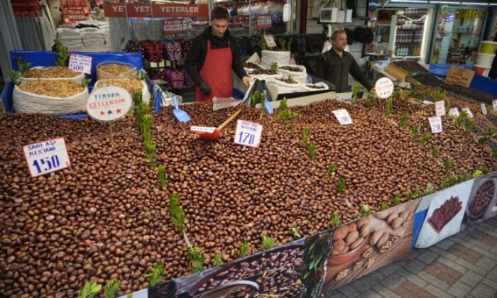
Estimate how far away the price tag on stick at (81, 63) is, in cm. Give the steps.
Edges: (68, 62), (91, 65)
Physical span ≈ 25.3 cm
Span in the image = √((91 − 68)² + (65 − 62)²) = 23 px
Focal length ≈ 310 px
Distance = focal length × physical span ÷ span in the image = 310 × 25.3 ÷ 23 = 341.0 cm
